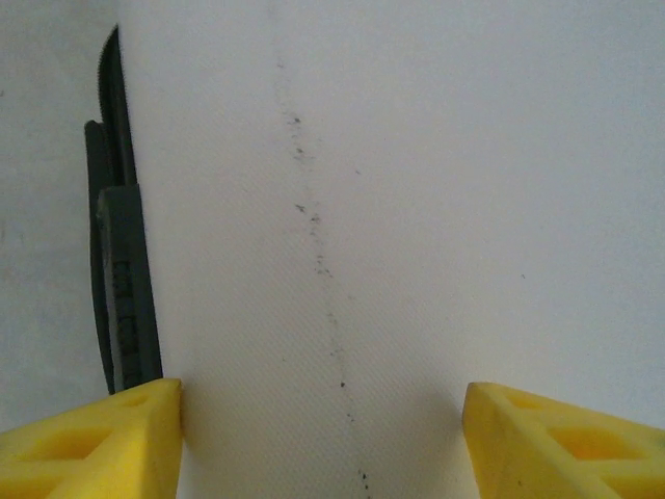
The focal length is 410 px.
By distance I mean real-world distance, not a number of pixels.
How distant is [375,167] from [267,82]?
0.035m

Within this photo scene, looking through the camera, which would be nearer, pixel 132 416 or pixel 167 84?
pixel 132 416

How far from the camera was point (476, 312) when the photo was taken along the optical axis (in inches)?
4.27

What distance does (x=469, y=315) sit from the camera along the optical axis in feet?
0.352

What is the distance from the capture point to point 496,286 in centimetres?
11.3

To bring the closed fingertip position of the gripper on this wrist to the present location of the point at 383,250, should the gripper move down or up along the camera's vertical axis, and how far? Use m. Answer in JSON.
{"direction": "up", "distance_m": 0.035}

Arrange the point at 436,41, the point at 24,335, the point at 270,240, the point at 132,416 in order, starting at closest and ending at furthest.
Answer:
1. the point at 132,416
2. the point at 270,240
3. the point at 436,41
4. the point at 24,335

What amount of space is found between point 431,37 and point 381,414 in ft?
0.350

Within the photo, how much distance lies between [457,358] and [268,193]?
0.204 feet

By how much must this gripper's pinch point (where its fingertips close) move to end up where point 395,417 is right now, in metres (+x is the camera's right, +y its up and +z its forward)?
(0.015, -0.004, 0.003)

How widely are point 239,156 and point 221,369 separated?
50 millimetres

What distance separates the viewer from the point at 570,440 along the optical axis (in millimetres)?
69

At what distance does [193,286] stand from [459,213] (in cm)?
7.2

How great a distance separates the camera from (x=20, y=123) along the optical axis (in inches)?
10.37

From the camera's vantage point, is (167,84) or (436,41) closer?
(167,84)

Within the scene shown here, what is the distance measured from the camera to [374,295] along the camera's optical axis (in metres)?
0.100

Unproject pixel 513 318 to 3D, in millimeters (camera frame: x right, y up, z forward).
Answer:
(52, -19, 113)

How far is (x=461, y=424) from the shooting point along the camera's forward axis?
0.098 m

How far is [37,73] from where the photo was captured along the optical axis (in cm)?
27.4

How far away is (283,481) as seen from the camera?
89mm

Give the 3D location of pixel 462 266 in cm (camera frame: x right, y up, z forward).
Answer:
(3.7, -0.4, 11.0)

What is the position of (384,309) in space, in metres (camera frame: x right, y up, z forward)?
(0.014, -0.014, 0.100)

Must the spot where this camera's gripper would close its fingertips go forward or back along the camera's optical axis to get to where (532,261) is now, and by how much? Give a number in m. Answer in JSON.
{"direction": "forward", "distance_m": 0.028}

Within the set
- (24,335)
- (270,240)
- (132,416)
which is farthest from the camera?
(24,335)

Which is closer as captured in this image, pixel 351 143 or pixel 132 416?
pixel 132 416

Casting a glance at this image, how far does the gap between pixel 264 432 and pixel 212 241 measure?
44 millimetres

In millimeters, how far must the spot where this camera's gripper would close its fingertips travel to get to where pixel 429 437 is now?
25
